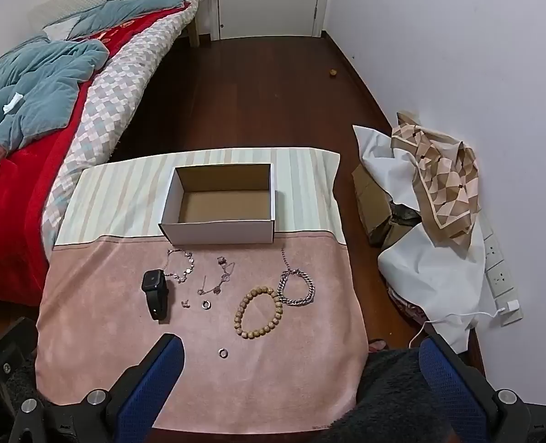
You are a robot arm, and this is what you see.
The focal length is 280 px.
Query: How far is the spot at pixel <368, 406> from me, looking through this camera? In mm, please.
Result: 269
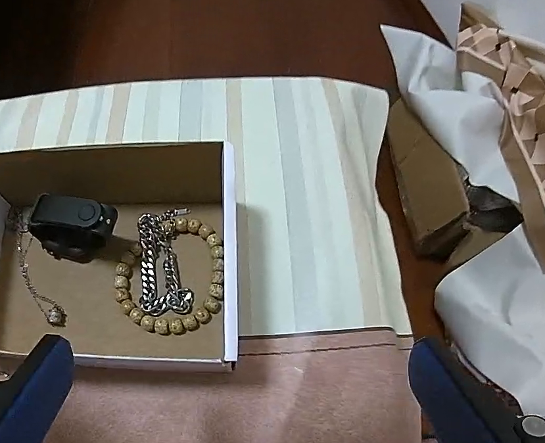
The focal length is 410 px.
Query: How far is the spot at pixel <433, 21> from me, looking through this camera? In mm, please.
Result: 994
